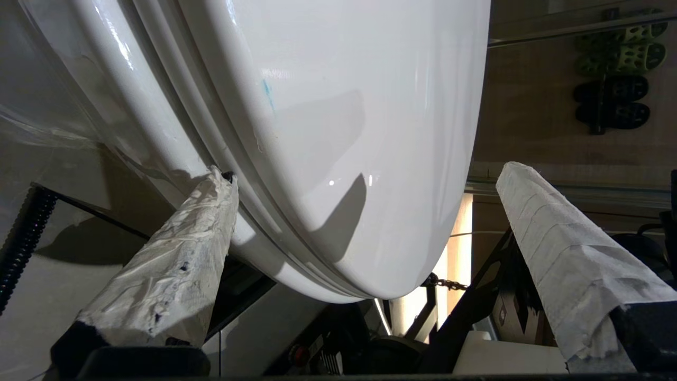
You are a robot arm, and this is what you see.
(1) Is the point at x=373, y=225 or the lid at x=344, y=106 the nearer one?
Solution: lid at x=344, y=106
(2) What's the length of the vector from the point at x=478, y=239 to the lid at x=344, y=106? Give it in mm. Number only.
Solution: 1196
(3) I need the actual distance from the point at x=577, y=75 to the point at x=373, y=225, not the on-screen one. Give it in mm. Number only.
Solution: 1509
(4) Looking at this photo, is the point at x=478, y=239 or the point at x=422, y=127 farther from where the picture was taken?
Solution: point at x=478, y=239
(5) Please compute the straight-line distance between the point at x=55, y=194 and the point at x=319, y=309. Give it in mm. Number only.
Solution: 372
(6) What is the distance between the camera and the point at x=55, y=194? Give it in mm. Number only.
Solution: 426
